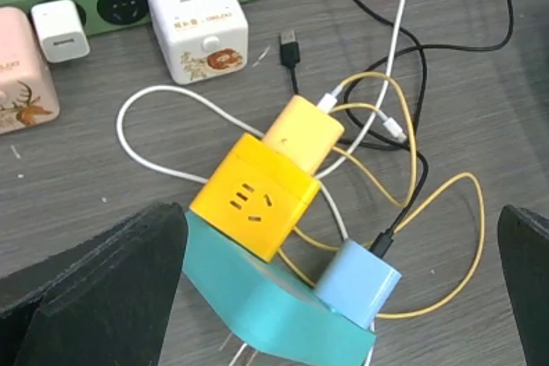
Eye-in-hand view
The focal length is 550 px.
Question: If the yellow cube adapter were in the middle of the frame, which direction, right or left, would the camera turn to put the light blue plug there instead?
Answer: right

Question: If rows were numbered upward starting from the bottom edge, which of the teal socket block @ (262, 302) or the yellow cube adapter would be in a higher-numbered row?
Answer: the yellow cube adapter

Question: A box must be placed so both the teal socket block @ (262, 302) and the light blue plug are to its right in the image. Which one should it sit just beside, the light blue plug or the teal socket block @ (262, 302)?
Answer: the teal socket block

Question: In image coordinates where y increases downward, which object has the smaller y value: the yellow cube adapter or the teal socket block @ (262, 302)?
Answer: the yellow cube adapter

